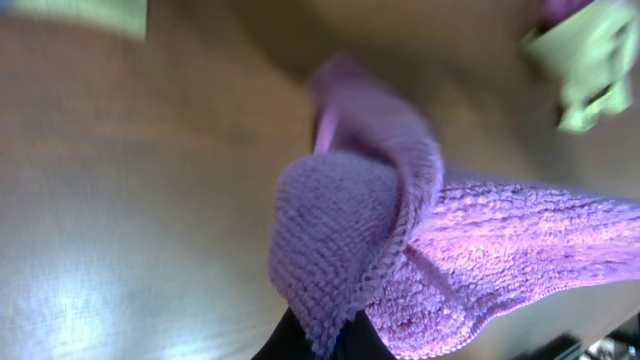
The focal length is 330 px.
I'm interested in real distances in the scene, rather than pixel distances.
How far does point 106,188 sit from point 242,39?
0.501ft

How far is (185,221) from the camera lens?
0.257m

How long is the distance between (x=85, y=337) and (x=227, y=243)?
11.7 cm

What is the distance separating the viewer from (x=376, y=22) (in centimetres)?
32.2

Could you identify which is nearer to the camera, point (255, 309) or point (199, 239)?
point (199, 239)

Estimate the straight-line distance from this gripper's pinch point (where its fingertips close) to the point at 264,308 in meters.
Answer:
0.225

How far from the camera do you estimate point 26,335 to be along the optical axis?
21.6 cm

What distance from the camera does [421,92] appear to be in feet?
1.180

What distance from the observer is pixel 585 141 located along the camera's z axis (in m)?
0.548

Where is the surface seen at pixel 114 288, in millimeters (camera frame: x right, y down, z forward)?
(-154, 80, 238)

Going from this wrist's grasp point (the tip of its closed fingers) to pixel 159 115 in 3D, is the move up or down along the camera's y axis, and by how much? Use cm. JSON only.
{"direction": "up", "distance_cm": 8.2}

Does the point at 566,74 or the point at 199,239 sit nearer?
the point at 199,239

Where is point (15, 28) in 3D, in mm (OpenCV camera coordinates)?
(-188, -93, 198)

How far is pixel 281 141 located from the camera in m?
0.288

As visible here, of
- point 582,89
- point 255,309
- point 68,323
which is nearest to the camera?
point 68,323

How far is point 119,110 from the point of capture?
22.7 cm

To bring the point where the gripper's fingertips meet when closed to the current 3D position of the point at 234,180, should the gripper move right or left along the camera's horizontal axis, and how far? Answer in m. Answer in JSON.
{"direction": "left", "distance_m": 0.073}

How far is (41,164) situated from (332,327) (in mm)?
238

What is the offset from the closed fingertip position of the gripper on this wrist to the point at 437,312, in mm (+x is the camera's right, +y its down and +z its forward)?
(47, 19, 35)

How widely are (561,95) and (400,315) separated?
539 millimetres

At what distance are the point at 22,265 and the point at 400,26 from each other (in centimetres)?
37.4

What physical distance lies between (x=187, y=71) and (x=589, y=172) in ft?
2.165

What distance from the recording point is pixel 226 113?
0.263 metres

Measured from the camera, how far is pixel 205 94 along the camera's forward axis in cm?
25.3

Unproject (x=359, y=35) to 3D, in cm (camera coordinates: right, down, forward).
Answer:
(3.6, -14.1, 31.4)

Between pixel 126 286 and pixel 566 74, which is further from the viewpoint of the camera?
pixel 566 74

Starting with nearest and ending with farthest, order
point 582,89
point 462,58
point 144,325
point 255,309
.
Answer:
point 144,325 → point 255,309 → point 462,58 → point 582,89
